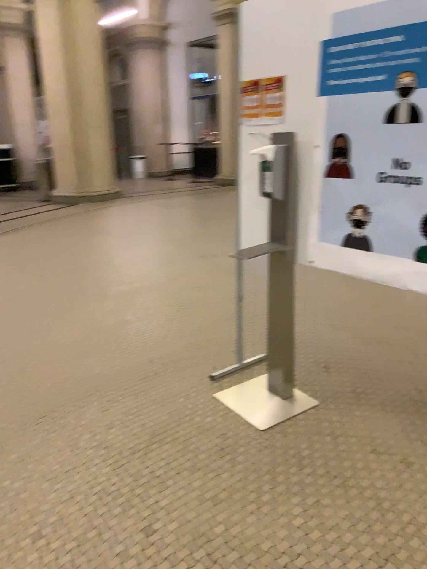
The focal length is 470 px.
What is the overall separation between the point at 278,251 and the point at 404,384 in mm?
1104

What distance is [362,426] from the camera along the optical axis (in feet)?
7.36

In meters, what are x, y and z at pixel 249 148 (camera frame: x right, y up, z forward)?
(0.18, 0.65, 2.38)

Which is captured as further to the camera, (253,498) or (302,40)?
(302,40)

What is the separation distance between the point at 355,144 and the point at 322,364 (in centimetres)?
142

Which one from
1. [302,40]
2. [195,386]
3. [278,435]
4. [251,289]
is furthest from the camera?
[251,289]

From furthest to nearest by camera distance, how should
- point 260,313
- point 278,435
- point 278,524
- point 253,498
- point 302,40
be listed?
point 260,313 > point 278,435 > point 302,40 > point 253,498 > point 278,524

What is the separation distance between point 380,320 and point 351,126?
1.97 meters

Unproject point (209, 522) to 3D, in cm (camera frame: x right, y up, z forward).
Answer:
(-1, -89, 172)

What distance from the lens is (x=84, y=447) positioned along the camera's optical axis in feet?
7.04

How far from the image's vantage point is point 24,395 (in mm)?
2594

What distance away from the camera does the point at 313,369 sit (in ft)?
9.14

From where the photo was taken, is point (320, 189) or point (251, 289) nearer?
point (320, 189)

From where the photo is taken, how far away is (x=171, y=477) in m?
1.94

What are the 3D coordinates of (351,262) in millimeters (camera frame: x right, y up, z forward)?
(594, 68, 2018)

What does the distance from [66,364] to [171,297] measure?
129 cm

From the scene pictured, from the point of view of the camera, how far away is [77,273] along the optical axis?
481 cm

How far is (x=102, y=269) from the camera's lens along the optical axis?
4.92 m

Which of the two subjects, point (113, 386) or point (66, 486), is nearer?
point (66, 486)

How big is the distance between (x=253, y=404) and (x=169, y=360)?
731mm

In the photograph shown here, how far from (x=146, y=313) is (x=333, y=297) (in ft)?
5.12

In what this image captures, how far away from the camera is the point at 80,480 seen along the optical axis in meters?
1.93

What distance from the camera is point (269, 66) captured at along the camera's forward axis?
2178 millimetres
